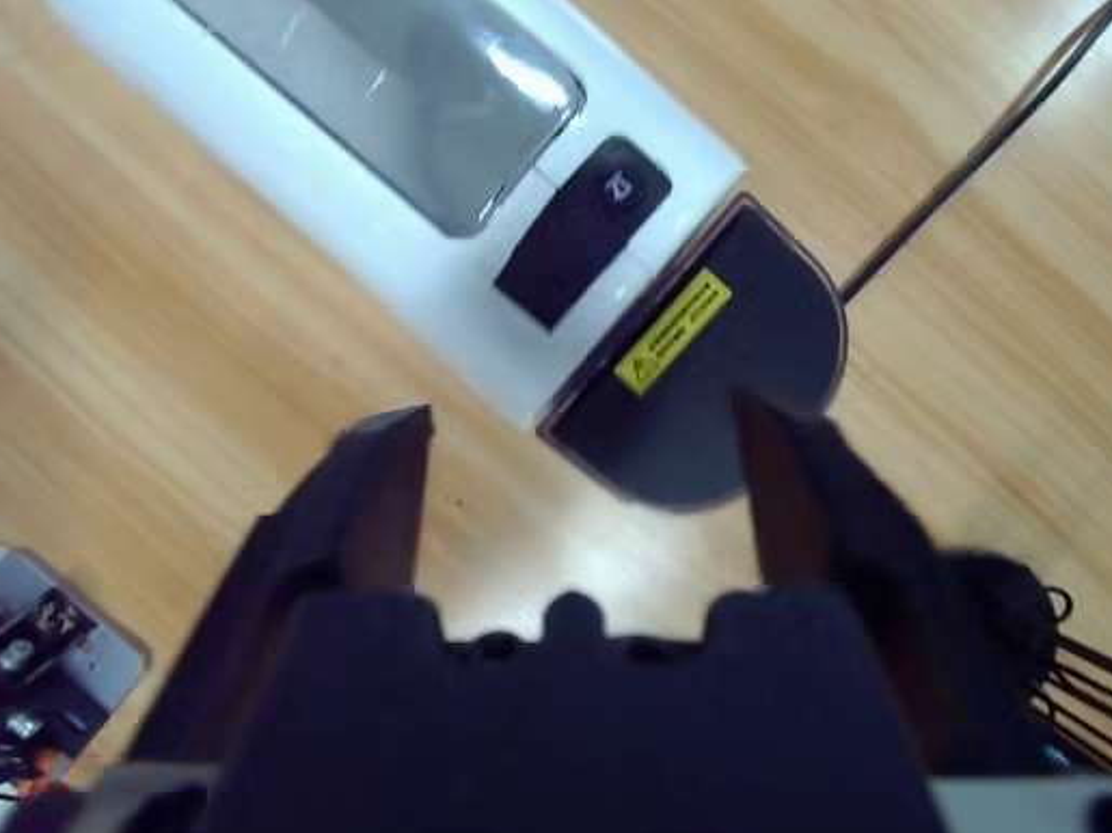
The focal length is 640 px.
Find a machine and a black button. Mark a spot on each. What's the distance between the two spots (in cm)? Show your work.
Machine: at (296, 89), depth ≈ 15.8 cm
Black button: at (586, 227), depth ≈ 15.6 cm
Difference in the image plane ≈ 8.0 cm
Depth difference = 15.8 - 15.6 = 0.2 cm
Distance = √(difference in the image plane² + depth difference²) = √(8.0² + 0.2²) = 8.0 cm
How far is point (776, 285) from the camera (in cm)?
20.9
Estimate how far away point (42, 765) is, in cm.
37.5
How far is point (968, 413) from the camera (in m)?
0.379
